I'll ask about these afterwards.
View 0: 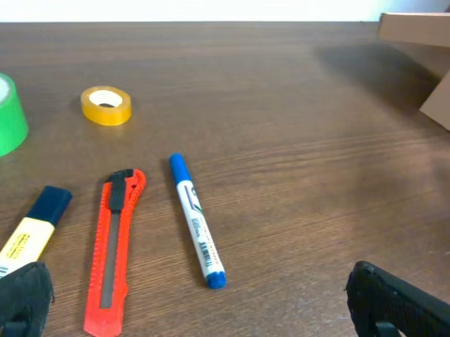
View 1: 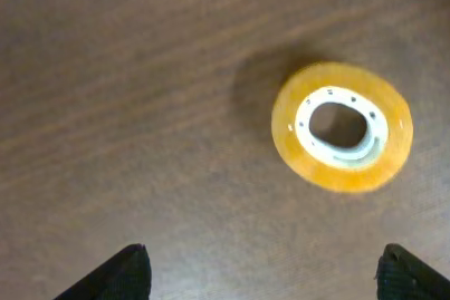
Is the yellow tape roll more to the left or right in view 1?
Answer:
right
